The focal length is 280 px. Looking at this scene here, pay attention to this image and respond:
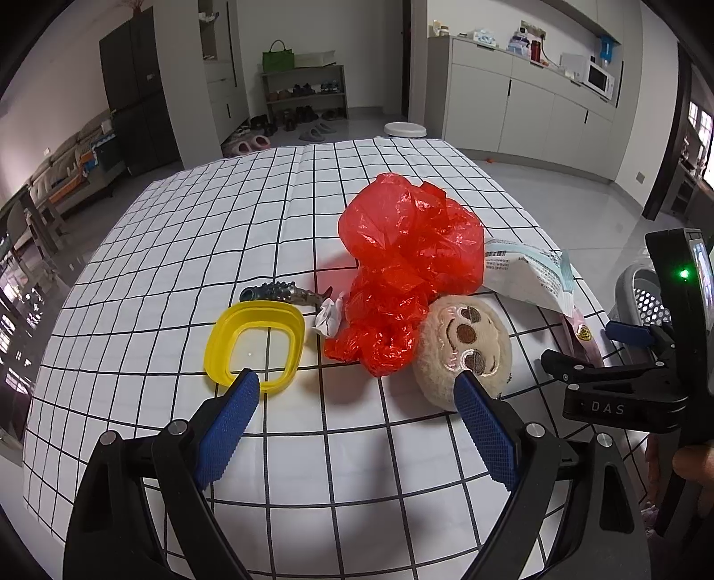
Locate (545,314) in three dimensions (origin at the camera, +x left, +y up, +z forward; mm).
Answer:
(-168, -14, 203)

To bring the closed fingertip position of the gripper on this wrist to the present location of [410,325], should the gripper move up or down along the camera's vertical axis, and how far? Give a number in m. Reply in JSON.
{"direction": "up", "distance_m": 0.021}

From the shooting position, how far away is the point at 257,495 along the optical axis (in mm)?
123

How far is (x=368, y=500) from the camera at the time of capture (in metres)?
0.124

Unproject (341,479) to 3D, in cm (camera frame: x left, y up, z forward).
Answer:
(0.9, -10.4, 13.2)

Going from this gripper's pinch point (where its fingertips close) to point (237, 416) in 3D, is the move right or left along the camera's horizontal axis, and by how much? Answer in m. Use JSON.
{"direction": "left", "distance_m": 0.044}

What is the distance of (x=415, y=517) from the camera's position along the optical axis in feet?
0.376

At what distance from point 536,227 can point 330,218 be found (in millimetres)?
260

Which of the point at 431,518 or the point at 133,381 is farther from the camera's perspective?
the point at 133,381

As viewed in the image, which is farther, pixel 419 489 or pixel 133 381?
pixel 133 381

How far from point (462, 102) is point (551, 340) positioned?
5.301ft

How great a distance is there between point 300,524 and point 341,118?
2.919m

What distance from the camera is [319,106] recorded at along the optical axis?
2.262 metres

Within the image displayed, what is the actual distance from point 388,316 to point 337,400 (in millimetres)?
68

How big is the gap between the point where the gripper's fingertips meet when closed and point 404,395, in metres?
0.055

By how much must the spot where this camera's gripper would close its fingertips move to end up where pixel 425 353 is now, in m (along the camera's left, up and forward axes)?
(-0.038, 0.005, 0.016)

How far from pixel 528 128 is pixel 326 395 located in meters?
2.036

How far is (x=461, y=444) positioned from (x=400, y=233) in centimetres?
13.8

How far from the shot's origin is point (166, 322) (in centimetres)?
20.7

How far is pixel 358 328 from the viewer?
0.146m

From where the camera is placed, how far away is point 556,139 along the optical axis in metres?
1.351

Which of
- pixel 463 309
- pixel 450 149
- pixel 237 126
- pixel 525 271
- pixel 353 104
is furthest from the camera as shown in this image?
pixel 353 104

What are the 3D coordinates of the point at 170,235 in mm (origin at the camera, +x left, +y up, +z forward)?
(251, 85, 299)

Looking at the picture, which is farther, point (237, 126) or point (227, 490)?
point (237, 126)

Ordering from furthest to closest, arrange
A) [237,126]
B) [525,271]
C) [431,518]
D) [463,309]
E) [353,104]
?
[353,104] > [237,126] > [525,271] > [463,309] > [431,518]

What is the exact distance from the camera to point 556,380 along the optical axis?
0.534 ft

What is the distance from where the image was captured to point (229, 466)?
0.438 ft
